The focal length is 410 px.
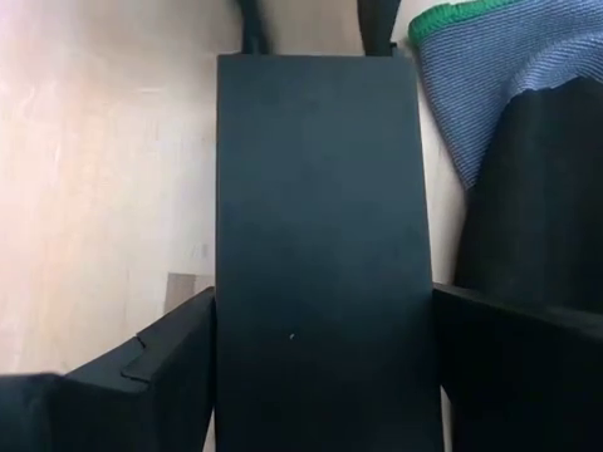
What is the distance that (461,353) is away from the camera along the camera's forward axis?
8.3 centimetres

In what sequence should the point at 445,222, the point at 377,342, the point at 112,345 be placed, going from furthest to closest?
the point at 445,222, the point at 112,345, the point at 377,342

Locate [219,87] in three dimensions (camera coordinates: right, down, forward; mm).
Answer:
(-20, -34, 99)

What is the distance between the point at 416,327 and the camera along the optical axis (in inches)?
3.61

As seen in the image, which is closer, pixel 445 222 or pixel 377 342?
pixel 377 342

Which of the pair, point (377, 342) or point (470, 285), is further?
point (470, 285)

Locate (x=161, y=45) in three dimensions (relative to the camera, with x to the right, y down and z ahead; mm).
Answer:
(-52, -67, 150)

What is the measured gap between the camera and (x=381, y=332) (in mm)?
91

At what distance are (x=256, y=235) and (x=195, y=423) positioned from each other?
0.132 feet

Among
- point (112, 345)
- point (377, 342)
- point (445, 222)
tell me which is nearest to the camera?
point (377, 342)

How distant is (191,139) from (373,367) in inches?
3.97

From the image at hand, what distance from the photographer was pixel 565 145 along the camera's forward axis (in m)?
0.147

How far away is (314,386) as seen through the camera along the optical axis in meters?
0.087

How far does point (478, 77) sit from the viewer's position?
0.155 metres

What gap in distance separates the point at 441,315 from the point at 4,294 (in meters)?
0.133

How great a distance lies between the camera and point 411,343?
9.1cm

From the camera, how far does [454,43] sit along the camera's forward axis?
0.152 meters

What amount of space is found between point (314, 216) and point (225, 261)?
2.3cm

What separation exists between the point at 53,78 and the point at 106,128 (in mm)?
27

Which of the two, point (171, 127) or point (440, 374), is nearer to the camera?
point (440, 374)

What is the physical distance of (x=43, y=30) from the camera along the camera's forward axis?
0.476 ft

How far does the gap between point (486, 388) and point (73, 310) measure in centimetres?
12.2

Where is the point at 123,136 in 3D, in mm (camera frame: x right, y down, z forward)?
(-63, -32, 143)
